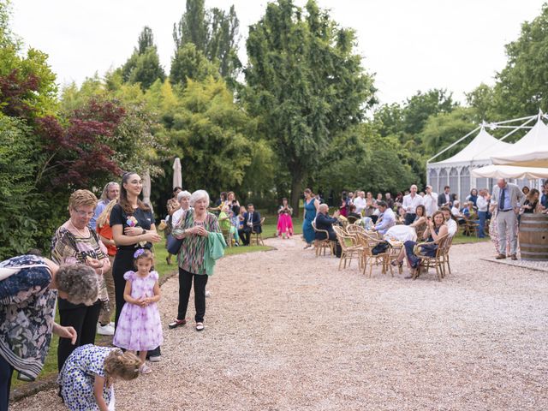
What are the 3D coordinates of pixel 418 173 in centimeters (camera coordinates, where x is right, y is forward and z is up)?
(1153, 4294, 257)

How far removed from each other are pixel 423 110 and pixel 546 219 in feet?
183

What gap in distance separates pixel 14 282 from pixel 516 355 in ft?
15.0

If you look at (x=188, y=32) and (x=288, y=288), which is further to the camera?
(x=188, y=32)

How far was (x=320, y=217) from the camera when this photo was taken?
43.2 feet

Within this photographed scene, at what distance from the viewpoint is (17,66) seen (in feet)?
28.6

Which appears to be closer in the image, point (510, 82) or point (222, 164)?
point (222, 164)

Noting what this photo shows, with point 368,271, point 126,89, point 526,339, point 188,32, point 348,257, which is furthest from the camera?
point 188,32

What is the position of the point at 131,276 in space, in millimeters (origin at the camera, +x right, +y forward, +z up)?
(-1290, 4859, -639)

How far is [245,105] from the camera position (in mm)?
28578

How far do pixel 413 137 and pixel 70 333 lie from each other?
192ft

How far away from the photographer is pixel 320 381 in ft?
14.8

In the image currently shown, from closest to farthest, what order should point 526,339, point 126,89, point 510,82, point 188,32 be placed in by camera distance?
point 526,339
point 126,89
point 510,82
point 188,32

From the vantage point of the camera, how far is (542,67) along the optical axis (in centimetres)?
3097

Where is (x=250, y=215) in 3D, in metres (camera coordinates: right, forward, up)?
(-0.71, 16.30, -0.30)

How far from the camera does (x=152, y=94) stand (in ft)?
91.5

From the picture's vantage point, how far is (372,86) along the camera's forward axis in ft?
98.0

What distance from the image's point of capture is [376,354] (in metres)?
5.24

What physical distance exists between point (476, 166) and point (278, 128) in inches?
387

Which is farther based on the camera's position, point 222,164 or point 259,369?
point 222,164

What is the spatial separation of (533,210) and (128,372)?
36.7ft

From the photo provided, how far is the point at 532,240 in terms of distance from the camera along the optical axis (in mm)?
11469

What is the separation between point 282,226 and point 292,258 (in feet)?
19.3
